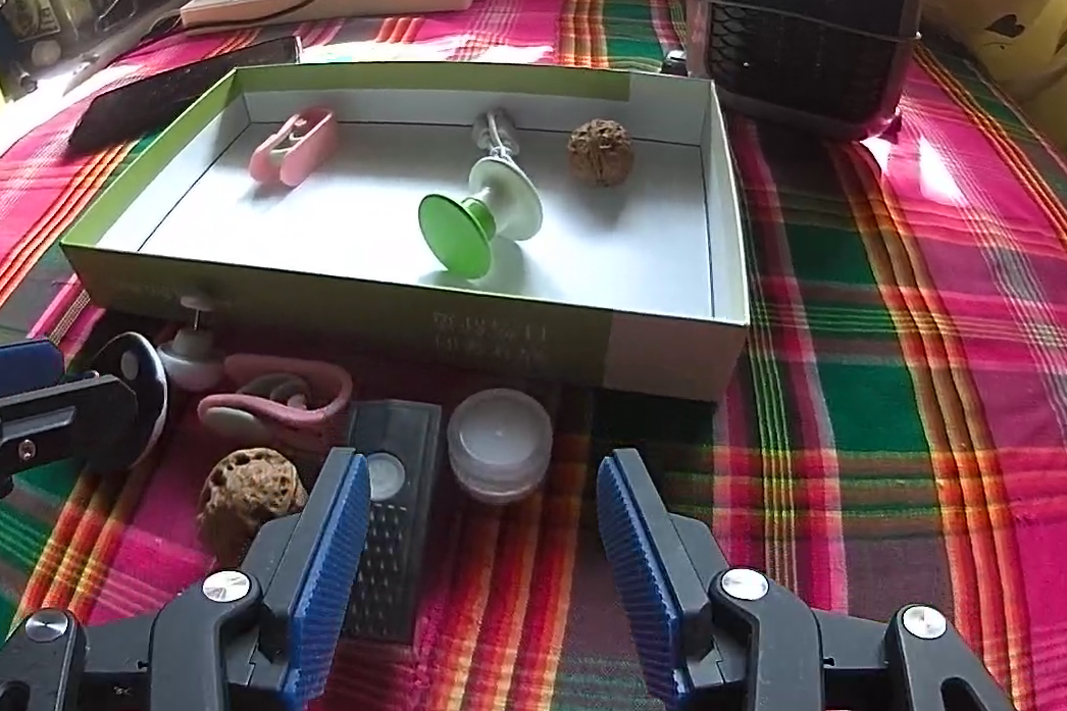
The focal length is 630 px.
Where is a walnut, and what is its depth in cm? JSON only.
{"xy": [598, 149], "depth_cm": 24.1}
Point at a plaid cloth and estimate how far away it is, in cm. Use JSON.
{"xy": [967, 412], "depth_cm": 16.5}
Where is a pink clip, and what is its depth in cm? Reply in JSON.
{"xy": [304, 140], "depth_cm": 26.9}
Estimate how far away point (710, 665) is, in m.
0.066
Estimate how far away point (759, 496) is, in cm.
15.7
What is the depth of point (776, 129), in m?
0.288
